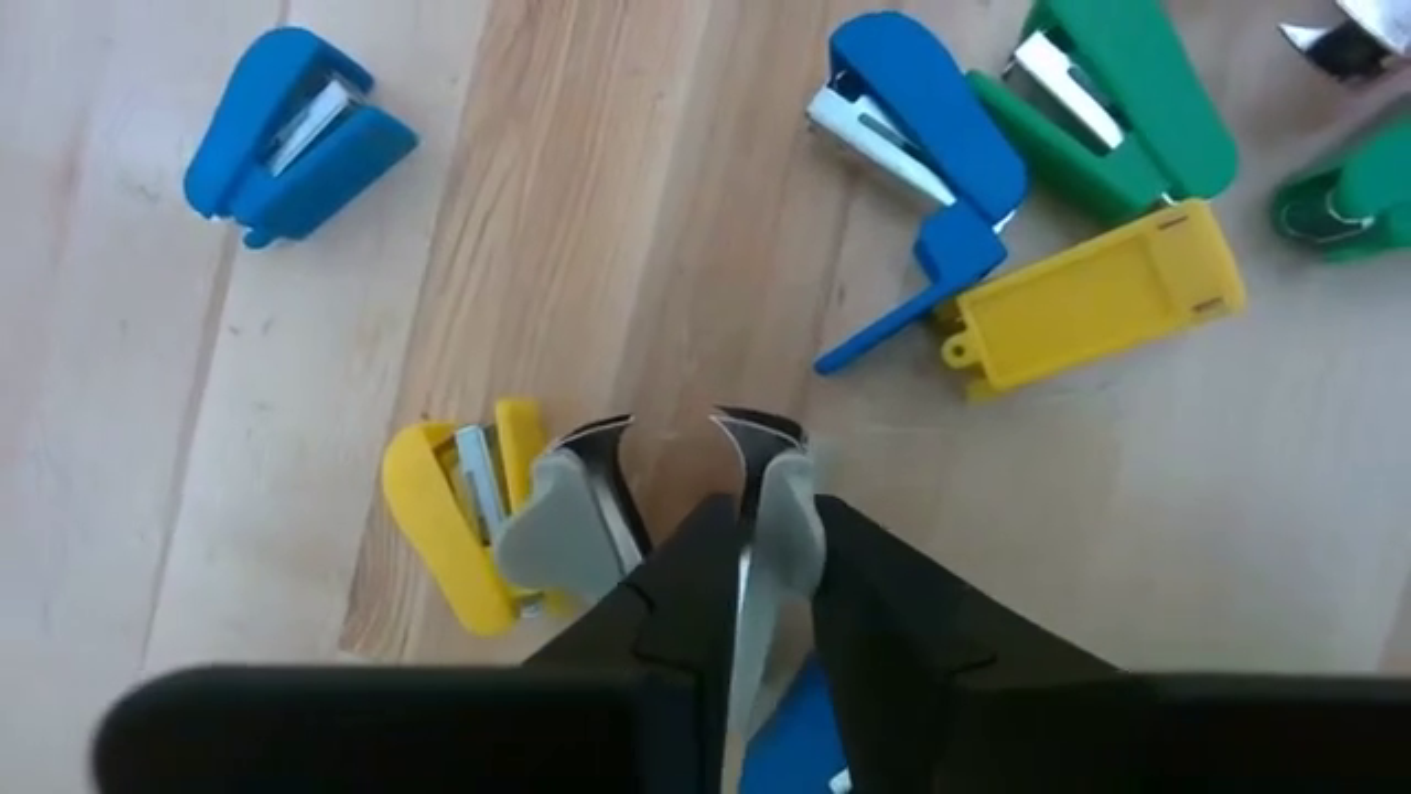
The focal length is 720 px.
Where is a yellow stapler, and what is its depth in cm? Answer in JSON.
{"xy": [1143, 283], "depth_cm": 9.7}
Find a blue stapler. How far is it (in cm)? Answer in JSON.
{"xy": [300, 144], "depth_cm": 13.1}
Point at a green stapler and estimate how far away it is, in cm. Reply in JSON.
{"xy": [1129, 146], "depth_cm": 10.4}
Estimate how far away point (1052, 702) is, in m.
0.043
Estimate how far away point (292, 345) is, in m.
0.146
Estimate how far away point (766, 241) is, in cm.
12.8
